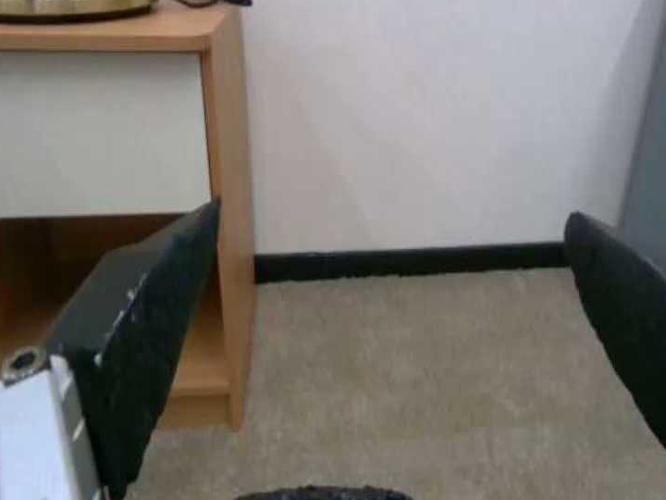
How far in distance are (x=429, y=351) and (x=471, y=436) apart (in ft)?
0.527

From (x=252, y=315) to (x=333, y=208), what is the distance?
23.2 cm

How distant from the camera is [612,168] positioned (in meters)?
0.954

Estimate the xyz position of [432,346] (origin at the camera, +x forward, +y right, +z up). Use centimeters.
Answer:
(84.0, 18.7, -13.6)

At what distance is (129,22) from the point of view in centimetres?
53.2

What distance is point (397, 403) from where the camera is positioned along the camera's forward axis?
0.743 m

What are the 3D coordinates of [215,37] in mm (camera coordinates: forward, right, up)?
(528, -139, 188)

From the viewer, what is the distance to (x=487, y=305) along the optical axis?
0.933m

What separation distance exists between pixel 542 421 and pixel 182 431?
56.5 cm

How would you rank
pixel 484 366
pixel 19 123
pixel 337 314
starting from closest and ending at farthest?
pixel 19 123 < pixel 484 366 < pixel 337 314

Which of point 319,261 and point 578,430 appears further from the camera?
point 319,261

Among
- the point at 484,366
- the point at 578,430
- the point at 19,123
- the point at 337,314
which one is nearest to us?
the point at 19,123

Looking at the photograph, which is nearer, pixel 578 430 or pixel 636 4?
pixel 578 430

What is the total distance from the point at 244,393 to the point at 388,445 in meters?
0.236

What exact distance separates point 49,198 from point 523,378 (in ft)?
2.442

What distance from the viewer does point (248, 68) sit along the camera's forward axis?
0.832 m

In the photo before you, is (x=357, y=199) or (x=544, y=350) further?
(x=357, y=199)

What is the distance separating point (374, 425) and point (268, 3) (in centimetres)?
57.3

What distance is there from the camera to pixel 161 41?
18.99 inches

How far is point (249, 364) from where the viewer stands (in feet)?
2.597

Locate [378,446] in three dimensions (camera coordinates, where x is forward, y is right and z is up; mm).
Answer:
(680, 69, -221)

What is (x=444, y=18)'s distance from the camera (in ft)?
2.709

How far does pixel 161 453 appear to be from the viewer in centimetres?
66.8
